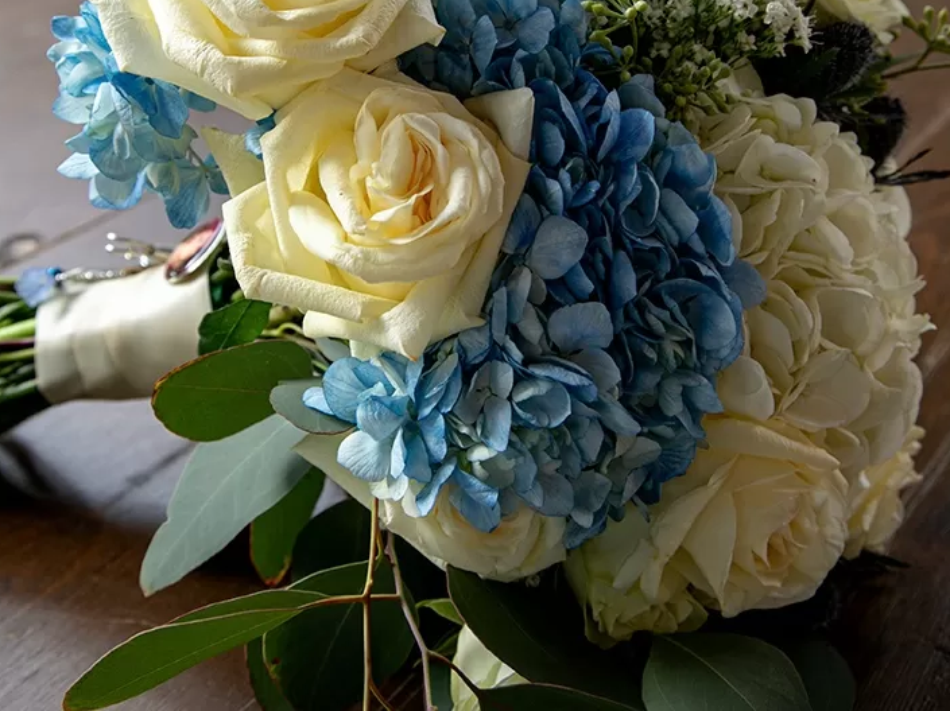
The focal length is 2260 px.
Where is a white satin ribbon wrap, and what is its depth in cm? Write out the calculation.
Position in the image: (117, 335)
Opposite edges: (37, 369), (208, 298)
Size in the image = √((208 − 37)² + (369 − 298)²) = 185 px
Real size ≈ 5.9 cm
Depth = focal length × real size / size in the image = 2260 × 5.9 / 185 = 72.1 cm
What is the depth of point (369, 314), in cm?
53.3
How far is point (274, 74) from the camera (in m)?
0.533
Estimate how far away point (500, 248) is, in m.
0.536
